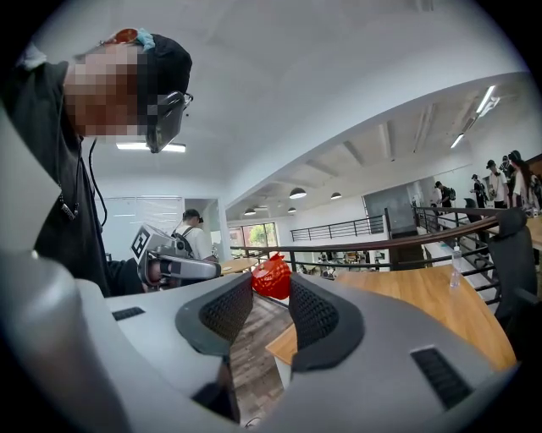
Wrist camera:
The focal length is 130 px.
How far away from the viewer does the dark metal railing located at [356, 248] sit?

approx. 3.4ft

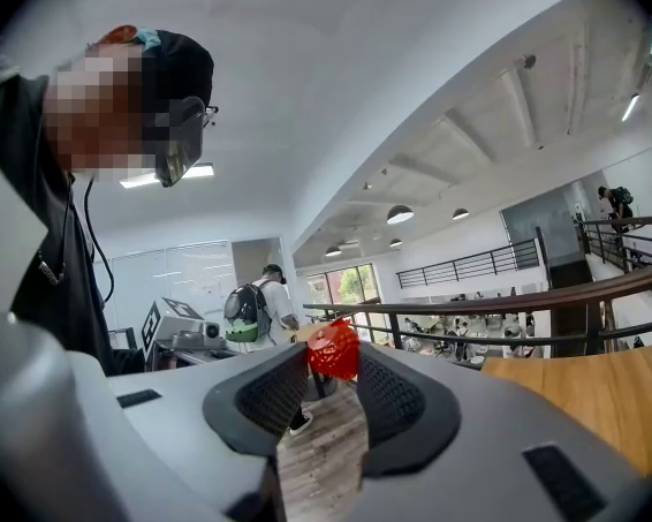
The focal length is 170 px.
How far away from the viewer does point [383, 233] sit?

approx. 20.0ft

